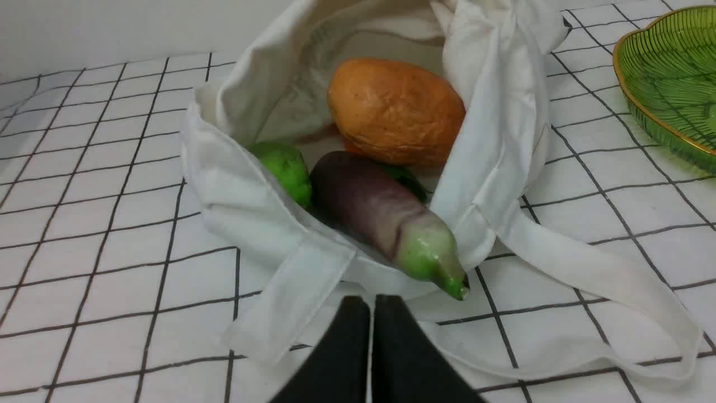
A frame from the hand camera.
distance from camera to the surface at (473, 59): 29.7 cm.
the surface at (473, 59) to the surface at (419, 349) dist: 24.3 cm.
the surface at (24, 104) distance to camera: 49.9 cm.
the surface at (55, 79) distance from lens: 53.4 cm.
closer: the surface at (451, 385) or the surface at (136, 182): The surface at (451, 385).
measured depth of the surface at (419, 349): 8.9 cm.
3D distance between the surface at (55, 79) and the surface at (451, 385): 58.9 cm.
